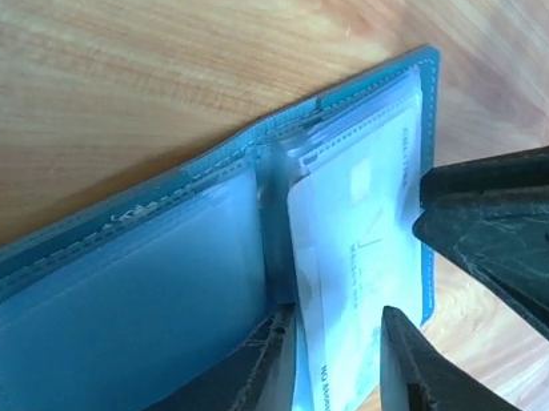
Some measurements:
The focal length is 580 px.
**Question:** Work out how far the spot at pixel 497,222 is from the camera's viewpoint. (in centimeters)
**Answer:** 15 centimeters.

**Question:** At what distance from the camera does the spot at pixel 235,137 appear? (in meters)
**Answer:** 0.12 meters.

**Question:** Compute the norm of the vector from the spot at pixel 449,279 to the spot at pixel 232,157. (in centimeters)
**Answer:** 15 centimeters.

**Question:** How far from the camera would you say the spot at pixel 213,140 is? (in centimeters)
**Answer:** 12 centimeters.

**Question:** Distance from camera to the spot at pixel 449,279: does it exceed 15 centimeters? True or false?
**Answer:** True.

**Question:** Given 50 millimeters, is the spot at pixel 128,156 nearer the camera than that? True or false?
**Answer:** False.

